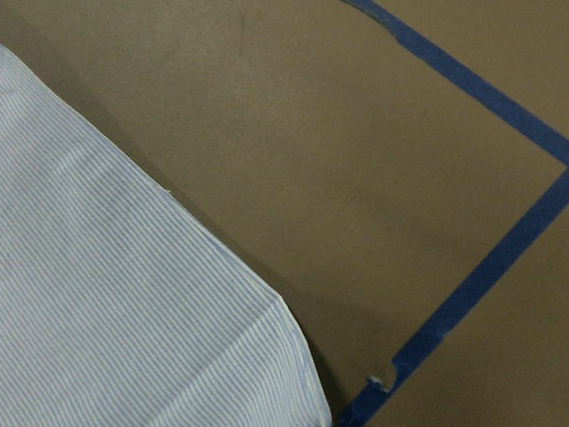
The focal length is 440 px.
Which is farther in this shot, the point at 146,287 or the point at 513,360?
the point at 146,287

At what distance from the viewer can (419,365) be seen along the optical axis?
188 mm

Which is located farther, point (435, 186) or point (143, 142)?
point (143, 142)

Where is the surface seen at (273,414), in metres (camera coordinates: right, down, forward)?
(-0.004, 0.085, 0.188)

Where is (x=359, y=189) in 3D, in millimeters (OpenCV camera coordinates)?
(35, -11, 208)

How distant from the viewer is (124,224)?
0.228 meters

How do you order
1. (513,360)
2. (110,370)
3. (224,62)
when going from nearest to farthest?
(513,360) < (110,370) < (224,62)

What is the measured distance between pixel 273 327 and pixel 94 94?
162 mm

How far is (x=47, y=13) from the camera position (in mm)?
267

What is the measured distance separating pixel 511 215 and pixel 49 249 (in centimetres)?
22.6

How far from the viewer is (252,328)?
20.3 centimetres

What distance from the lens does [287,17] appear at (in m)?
0.233

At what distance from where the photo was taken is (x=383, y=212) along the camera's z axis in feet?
0.667

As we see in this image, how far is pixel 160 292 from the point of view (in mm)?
216

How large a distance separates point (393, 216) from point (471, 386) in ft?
0.255

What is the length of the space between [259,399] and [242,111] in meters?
0.138

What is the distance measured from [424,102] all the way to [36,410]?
0.239 meters

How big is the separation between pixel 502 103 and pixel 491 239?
0.063 metres

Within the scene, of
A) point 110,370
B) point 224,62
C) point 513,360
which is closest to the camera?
point 513,360

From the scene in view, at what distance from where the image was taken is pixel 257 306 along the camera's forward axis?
0.204 m

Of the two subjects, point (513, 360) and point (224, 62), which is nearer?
point (513, 360)

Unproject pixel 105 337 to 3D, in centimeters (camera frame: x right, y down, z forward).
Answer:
(-8.7, 6.1, 21.7)

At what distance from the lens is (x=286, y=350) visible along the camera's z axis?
0.641 feet
